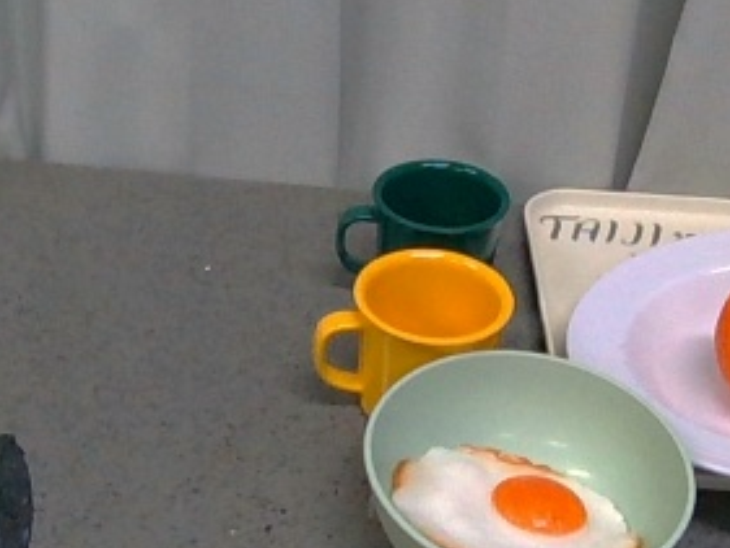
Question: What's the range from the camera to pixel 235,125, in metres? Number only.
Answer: 0.700

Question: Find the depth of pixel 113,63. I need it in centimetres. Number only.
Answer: 68.4

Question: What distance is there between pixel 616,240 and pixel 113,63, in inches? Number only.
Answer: 13.8

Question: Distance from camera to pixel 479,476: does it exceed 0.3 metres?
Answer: Yes.

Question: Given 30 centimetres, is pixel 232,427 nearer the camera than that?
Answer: No.

